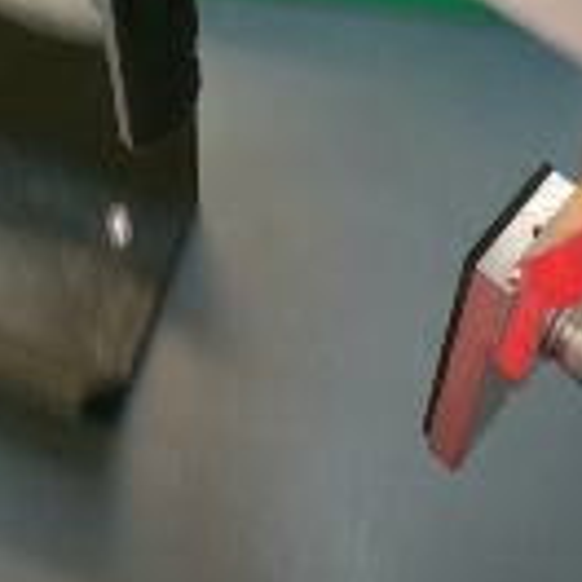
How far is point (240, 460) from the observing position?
0.791ft

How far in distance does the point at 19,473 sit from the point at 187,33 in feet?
0.424

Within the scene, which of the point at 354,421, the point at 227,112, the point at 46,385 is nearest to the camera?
the point at 46,385

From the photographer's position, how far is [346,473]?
0.242 metres

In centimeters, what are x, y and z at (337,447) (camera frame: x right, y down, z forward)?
(1.7, 4.3, 24.7)

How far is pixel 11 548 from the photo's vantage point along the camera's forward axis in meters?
0.218

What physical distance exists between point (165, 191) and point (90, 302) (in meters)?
0.051

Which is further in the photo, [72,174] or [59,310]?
[72,174]

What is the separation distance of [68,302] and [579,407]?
7.75 inches

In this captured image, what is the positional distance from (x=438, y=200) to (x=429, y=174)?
0.013 meters

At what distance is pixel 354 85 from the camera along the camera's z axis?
34.3 cm

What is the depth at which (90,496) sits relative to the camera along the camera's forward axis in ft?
0.753

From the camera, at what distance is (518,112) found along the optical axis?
13.51 inches

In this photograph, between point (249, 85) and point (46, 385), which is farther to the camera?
point (249, 85)

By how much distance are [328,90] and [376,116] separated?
0.084 feet

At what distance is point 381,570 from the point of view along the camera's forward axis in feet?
0.742

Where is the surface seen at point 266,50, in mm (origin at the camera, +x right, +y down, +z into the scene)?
(-12, -89, 351)

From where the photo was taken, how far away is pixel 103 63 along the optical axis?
0.855 ft

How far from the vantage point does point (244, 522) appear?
23.0 centimetres

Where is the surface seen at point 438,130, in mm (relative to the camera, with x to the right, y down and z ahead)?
(69, -56, 333)

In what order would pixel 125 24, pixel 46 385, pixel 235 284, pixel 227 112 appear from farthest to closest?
pixel 227 112 > pixel 235 284 > pixel 46 385 > pixel 125 24

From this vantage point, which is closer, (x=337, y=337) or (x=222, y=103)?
(x=337, y=337)

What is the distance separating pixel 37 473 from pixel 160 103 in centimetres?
11.3
